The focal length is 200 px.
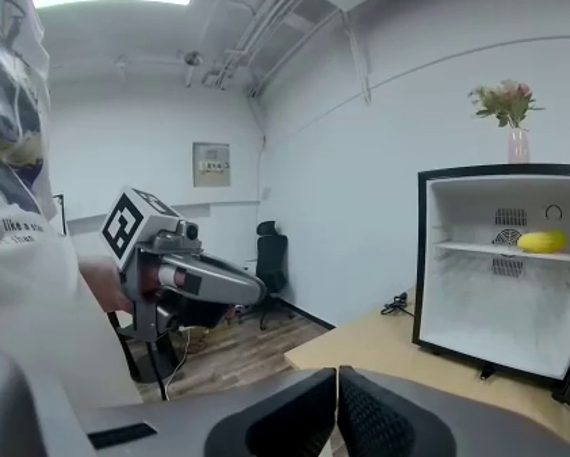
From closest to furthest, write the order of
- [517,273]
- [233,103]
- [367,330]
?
[517,273], [367,330], [233,103]

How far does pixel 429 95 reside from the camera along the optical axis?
3.104 ft

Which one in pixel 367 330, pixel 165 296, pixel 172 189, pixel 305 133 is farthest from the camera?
pixel 172 189

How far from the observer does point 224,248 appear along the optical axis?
246.6cm

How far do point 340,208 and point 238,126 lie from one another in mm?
1794

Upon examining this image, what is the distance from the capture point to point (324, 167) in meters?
1.738

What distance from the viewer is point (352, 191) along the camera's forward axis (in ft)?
4.860

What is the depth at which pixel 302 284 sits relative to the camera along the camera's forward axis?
6.877 feet

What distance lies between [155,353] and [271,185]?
2126 millimetres

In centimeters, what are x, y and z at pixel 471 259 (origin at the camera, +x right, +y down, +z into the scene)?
(53.2, 7.1, 43.0)

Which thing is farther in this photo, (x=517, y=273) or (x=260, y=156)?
(x=260, y=156)

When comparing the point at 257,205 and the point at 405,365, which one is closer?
the point at 405,365

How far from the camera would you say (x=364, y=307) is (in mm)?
1399

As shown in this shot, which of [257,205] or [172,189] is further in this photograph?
[257,205]

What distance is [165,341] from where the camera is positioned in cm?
144.1

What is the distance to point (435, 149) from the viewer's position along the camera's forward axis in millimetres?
943

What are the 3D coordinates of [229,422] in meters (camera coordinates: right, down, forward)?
(-0.023, 0.062, 0.051)

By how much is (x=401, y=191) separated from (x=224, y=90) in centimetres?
252.0

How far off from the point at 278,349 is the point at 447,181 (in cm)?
174.5

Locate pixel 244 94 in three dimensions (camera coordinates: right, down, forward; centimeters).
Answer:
(-59.0, -175.2, 259.8)

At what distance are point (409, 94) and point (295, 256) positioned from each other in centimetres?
174.1

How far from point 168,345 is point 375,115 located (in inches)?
90.80

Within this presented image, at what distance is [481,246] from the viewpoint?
36.4 centimetres
